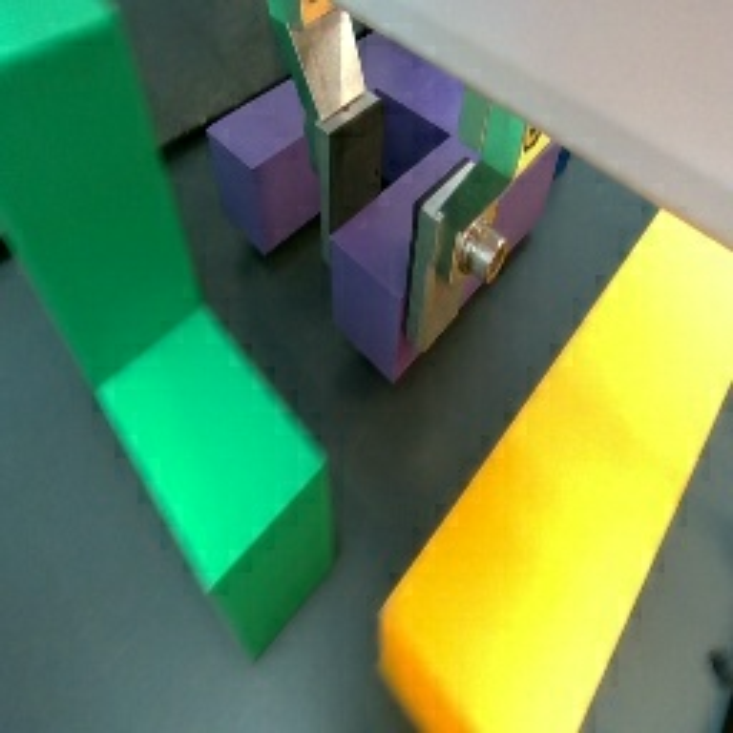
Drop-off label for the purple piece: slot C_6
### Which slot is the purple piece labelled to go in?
Slot C_6

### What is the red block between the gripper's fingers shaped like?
It's purple, not red, and roughly U-shaped.

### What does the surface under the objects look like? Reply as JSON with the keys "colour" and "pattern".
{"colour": "dark grey", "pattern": "plain"}

### What's the distance to the green block seen at (153, 347) from the camera position?
Somewhere near 11.4 cm.

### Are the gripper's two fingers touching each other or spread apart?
Spread apart

